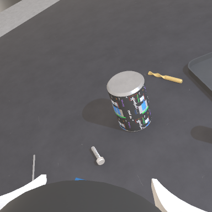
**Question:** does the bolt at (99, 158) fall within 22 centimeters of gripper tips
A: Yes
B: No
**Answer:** B: No

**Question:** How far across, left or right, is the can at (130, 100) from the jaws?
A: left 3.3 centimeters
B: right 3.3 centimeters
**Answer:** B: right 3.3 centimeters

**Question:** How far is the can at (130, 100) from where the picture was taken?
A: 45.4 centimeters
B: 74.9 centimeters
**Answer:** A: 45.4 centimeters

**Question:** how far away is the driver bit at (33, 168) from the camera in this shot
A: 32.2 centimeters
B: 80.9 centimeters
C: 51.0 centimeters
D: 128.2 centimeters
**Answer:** C: 51.0 centimeters

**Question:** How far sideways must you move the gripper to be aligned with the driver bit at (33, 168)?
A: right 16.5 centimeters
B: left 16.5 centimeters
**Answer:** B: left 16.5 centimeters

